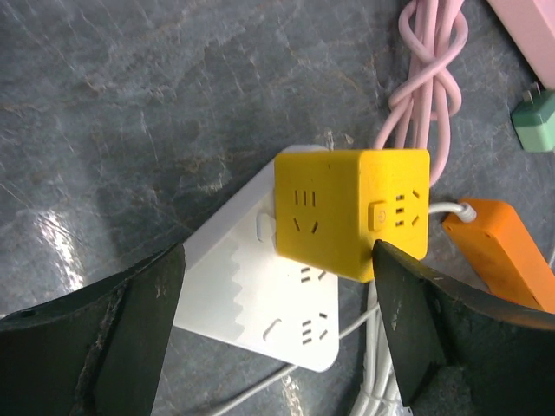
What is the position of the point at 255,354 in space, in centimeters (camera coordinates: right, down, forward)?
(-1.9, 10.4, 24.2)

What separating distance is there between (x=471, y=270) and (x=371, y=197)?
0.792ft

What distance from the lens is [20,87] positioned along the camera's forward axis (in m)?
0.168

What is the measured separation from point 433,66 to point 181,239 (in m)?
0.192

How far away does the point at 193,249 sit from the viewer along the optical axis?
0.587 feet

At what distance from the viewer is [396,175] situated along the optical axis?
15.8cm

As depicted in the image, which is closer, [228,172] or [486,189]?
[228,172]

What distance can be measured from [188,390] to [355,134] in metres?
0.215

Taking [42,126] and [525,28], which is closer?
[42,126]

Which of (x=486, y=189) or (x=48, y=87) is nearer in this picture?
(x=48, y=87)

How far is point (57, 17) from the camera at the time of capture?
171 millimetres

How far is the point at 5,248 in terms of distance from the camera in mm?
174

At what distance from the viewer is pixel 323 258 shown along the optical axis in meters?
0.166

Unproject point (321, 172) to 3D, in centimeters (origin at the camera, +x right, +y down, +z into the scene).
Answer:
(1.8, -1.8, 16.0)

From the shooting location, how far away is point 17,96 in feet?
0.551

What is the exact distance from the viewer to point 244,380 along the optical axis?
24.1cm

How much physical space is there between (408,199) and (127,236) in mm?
157

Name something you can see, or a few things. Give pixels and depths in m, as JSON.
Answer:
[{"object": "yellow cube adapter", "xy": [347, 209], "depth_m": 0.150}]
